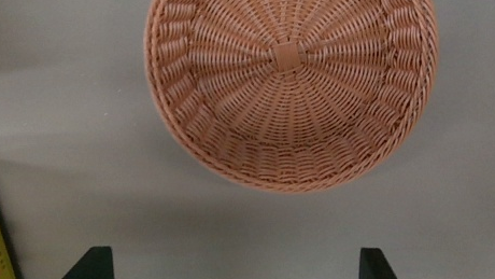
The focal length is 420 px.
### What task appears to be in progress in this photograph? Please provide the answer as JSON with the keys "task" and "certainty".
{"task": "positioning a gripper near an empty woven basket, possibly to pick it up or place something in it", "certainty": "low"}

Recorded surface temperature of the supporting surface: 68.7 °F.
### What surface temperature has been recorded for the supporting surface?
68.7 °F

### Does the basket at [290, 44] lie left or right of the jaws?
Right.

### After going 400mm forward, am I still short of the basket at [290, 44]? True or false?
False.

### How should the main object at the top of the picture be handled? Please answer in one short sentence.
Grasp it gently by the rim to avoid bending the weave.

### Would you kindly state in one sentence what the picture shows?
The picture shows an empty, light brown woven basket on a plain grey surface, with two dark gripper tips at the bottom edge and a yellow and black item at the lower left.

